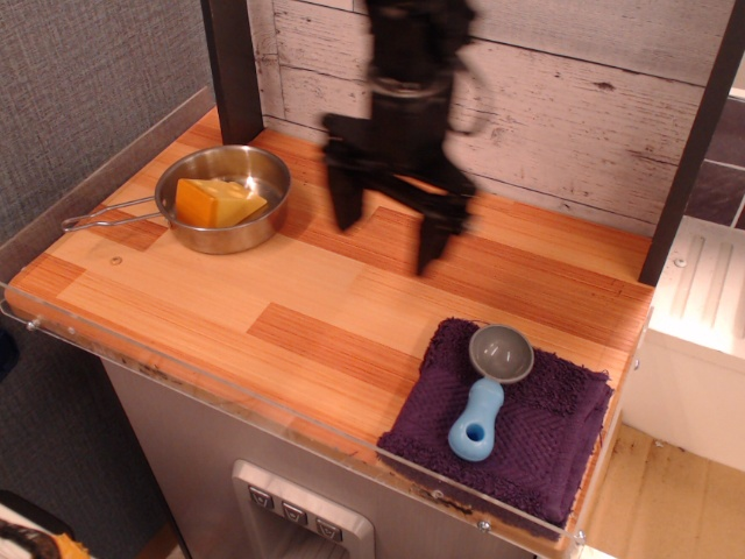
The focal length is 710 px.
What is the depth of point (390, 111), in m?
0.356
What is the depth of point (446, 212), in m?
0.371
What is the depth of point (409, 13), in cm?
32.4
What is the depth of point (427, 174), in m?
0.370
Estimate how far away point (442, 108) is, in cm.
36.9
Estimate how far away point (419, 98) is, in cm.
33.9
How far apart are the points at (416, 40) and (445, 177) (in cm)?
7.4
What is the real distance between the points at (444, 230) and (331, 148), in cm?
8.8
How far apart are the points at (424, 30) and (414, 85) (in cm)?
2.8
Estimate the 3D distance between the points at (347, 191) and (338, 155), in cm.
2.4
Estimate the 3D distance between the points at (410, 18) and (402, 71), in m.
0.026
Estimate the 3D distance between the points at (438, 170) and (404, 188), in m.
0.025
